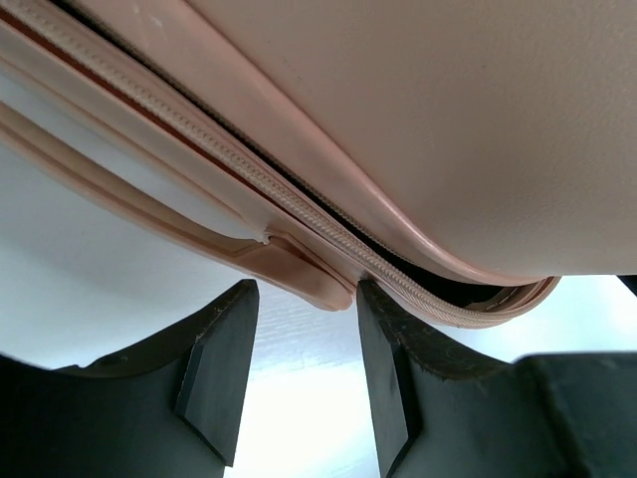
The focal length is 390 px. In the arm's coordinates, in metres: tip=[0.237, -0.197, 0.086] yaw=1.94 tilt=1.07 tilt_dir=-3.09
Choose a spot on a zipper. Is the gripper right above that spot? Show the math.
Zipper: pixel (229, 156)
Where the gripper would land: (298, 286)
Error right in the image ≈ -0.038 m
Error up in the image ≈ 0.037 m
Image right, in the arm's axes = (cos(yaw), sin(yaw)) = (cos(1.94), sin(1.94)) = (-0.361, 0.933)
Image up, in the arm's axes = (-sin(yaw), cos(yaw)) = (-0.933, -0.361)
Move = error right · image right + error up · image up = -0.038 · (-0.361, 0.933) + 0.037 · (-0.933, -0.361) = (-0.021, -0.049) m
New position = tip + move = (0.237, -0.197) + (-0.021, -0.049) = (0.216, -0.246) m
Distance to move = √((-0.021)² + (-0.049)²) = 0.053 m
Lined up (within 0.02 m)? 0.053 ≥ 0.02, so no
